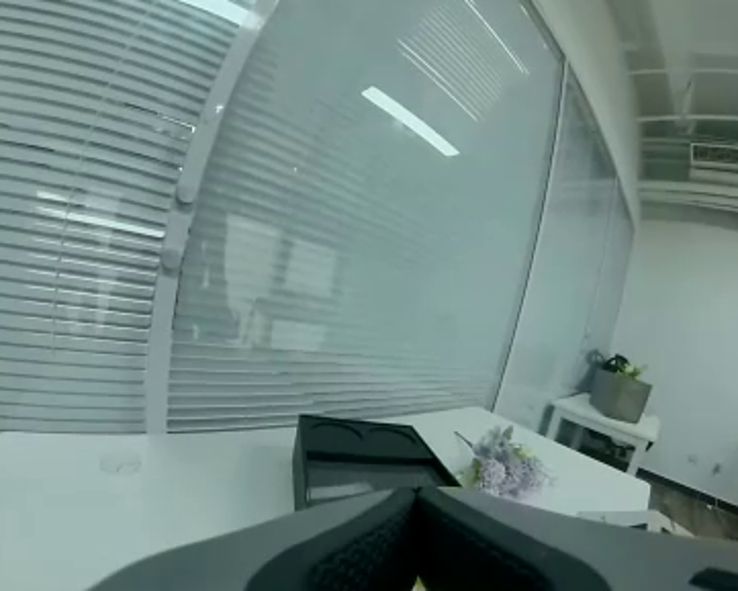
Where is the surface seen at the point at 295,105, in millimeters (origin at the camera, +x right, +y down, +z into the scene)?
(-132, -334, 510)

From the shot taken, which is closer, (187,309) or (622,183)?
(187,309)

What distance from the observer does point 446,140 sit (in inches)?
28.61

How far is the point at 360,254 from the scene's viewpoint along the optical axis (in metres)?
0.631

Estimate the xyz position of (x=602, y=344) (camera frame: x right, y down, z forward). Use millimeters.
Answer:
(1823, 339, 2003)

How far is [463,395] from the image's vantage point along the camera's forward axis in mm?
921

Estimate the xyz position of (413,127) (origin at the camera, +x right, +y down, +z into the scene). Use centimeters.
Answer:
(9.4, -38.1, 66.4)

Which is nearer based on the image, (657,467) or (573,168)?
(573,168)

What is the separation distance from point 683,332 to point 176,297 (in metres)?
3.257

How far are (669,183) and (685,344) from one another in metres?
1.401

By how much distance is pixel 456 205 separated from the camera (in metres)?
0.777

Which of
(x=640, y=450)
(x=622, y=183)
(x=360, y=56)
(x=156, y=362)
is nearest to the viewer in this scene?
(x=156, y=362)

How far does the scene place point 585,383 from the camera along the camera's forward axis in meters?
1.887

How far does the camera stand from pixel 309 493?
306mm

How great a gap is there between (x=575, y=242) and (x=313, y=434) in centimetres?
147.3

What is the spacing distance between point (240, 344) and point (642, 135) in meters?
3.452

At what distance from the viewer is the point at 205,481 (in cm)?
34.6

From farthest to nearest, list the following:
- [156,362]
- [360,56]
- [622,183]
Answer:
[622,183]
[360,56]
[156,362]

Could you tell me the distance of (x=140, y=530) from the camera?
0.757 feet

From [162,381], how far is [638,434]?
1781 millimetres

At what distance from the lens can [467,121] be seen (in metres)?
0.759

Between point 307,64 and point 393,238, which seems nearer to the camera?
point 307,64

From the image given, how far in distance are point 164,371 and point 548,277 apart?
1306 millimetres
